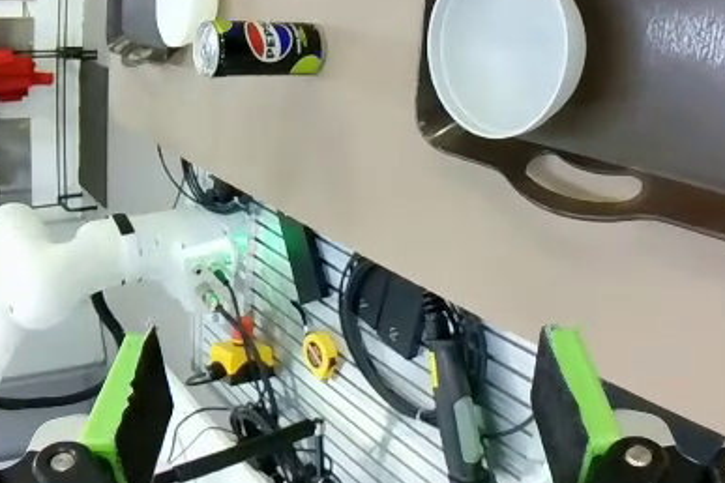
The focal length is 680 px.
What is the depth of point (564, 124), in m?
0.428
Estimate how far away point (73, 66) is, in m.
4.132
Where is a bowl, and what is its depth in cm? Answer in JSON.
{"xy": [504, 32], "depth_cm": 44.9}
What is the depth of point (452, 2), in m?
0.441
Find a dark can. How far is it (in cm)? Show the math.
Location: (229, 47)
Edges: (193, 47), (323, 47)
Apparent size = 323 − 193 = 130 px
Real size ≈ 12.1 cm
Depth = focal length × real size / apparent size = 680 × 12.1 / 130 = 63.3 cm
